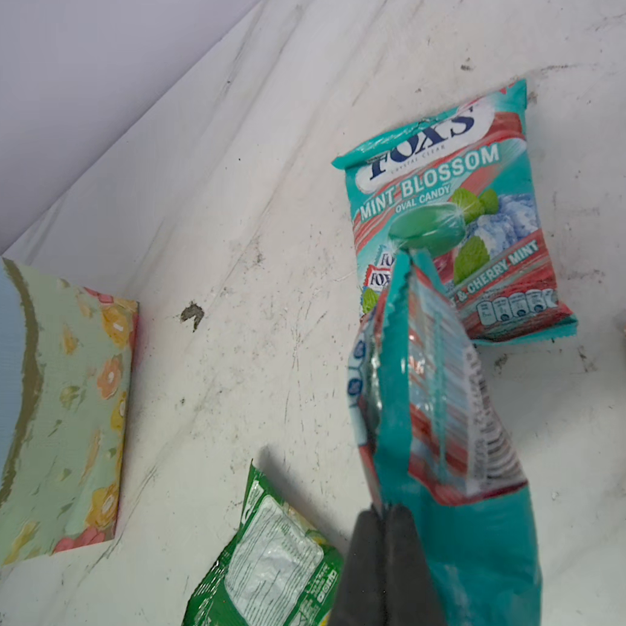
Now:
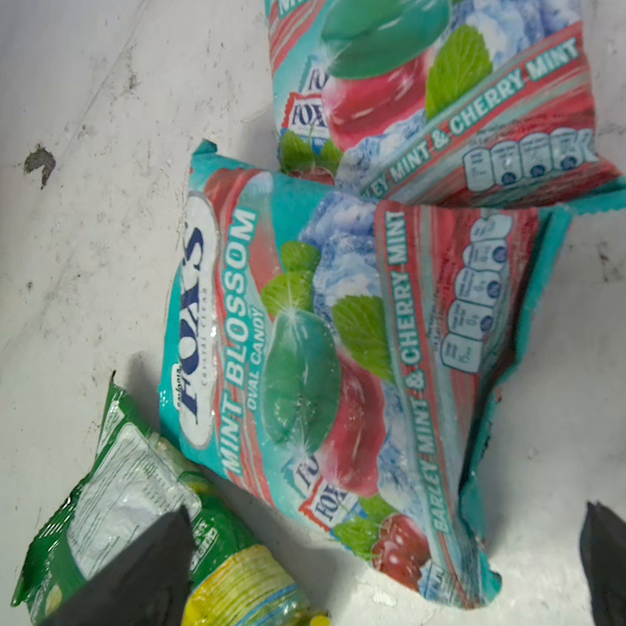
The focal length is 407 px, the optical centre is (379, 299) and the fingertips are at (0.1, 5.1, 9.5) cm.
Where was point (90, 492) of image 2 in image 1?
[242, 549]
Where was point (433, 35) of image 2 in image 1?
[457, 241]
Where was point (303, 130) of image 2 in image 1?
[377, 288]
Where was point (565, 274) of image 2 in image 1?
[559, 369]
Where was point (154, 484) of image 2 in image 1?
[289, 539]
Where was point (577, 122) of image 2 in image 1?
[542, 285]
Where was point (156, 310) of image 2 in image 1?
[279, 413]
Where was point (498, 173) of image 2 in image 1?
[498, 314]
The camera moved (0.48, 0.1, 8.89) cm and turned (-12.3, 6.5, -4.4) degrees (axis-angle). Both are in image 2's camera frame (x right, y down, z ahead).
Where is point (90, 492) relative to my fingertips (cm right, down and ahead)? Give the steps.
Match in image 1: (242, 549)
Lens distortion: small
Corrected for the turn = (242, 549) rotated by (12.3, -6.5, 4.4) degrees = (190, 438)
Disparity in x = 190 − 90 = 100 px
Pixels from centre = 190 − 379 = -189 px
Depth = (focal length × move right − pixels from centre × move ahead) ÷ disparity = (407 × 0.48 − (-189) × 8.89) ÷ 100 = (195.36 − (-1680.21)) ÷ 100 = 1875.57 ÷ 100 = 18.8 cm
Right of the camera ≈ -13.4 cm
Down from the camera ≈ 8.3 cm
From the fingertips = (right, down, depth) − fingertips = (-13.4, 8.3, 18.8) − (0.1, 5.1, 9.5) = (-13.5, 3.2, 9.3) cm
Would the fingertips close on that exact spot? no
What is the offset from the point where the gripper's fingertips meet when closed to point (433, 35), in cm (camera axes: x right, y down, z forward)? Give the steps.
Match in image 1: (457, 241)
Lens distortion: small, but non-square pixels can throw off triangulation
Estimated depth ≈ 12.9 cm
Right of the camera ≈ 1.7 cm
Down from the camera ≈ -7.8 cm
From the fingertips = (right, down, depth) − fingertips = (1.7, -7.8, 12.9) − (0.1, 5.1, 9.5) = (1.6, -12.9, 3.4) cm
Would the fingertips close on that exact spot? no
